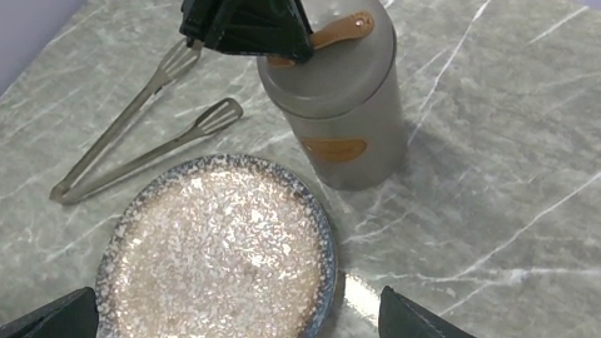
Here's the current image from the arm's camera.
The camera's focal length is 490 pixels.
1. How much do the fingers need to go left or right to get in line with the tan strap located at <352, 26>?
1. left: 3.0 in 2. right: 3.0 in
2
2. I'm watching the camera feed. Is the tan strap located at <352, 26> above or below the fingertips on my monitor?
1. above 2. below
1
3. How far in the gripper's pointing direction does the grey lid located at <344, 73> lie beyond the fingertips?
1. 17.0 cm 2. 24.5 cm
2
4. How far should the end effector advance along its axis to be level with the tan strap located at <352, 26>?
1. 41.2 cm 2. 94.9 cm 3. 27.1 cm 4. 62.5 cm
3
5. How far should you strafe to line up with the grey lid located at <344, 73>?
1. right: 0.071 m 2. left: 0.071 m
1
